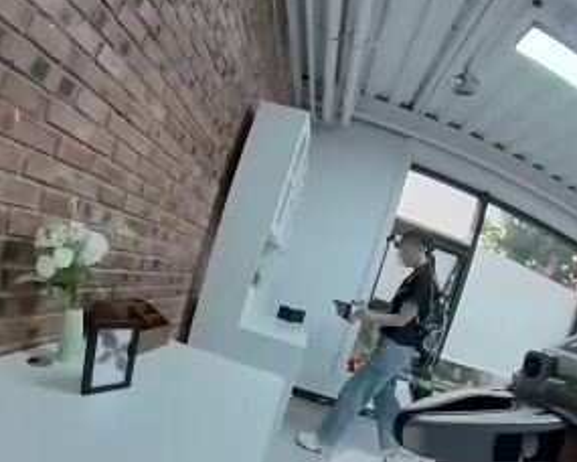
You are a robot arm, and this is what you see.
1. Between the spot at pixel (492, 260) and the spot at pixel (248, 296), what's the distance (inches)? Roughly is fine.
~109 inches
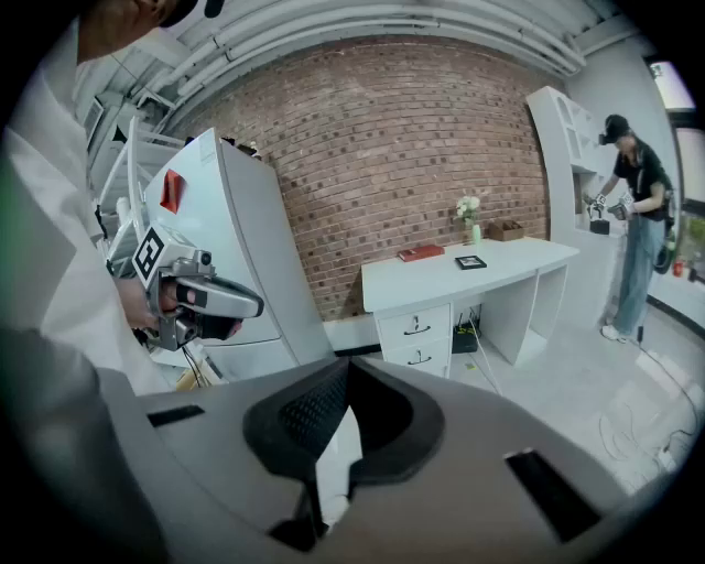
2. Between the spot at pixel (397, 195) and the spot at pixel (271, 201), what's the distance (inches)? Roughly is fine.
~29 inches
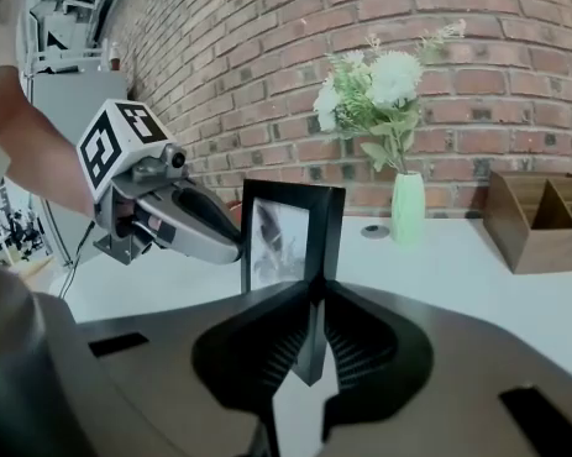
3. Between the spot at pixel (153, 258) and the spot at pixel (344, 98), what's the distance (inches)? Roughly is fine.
~21 inches
